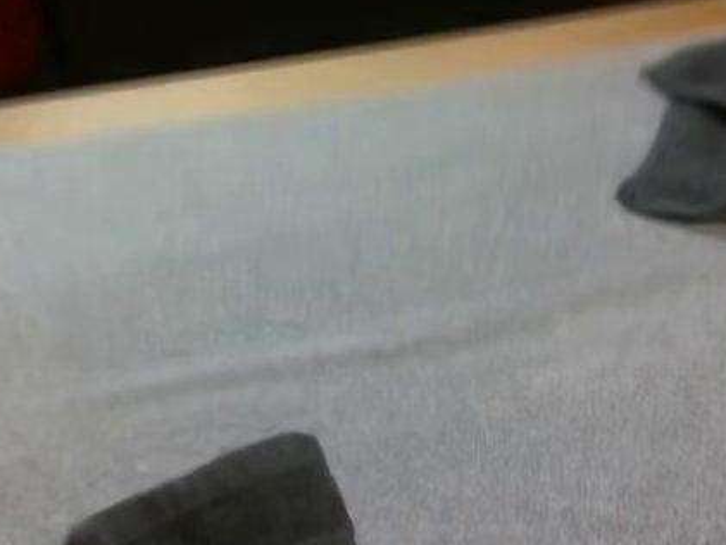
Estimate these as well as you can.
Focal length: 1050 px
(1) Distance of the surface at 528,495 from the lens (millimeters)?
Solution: 391
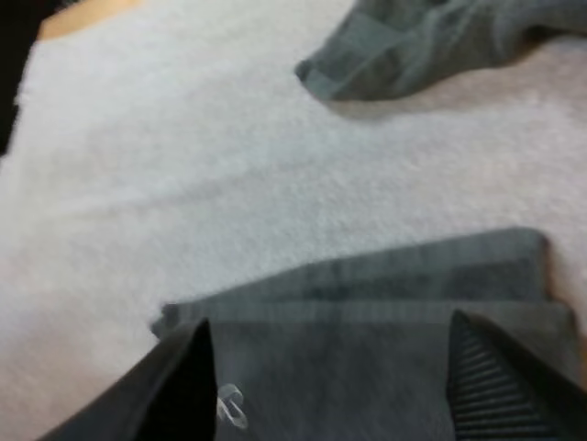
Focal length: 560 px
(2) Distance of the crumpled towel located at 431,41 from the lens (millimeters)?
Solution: 311
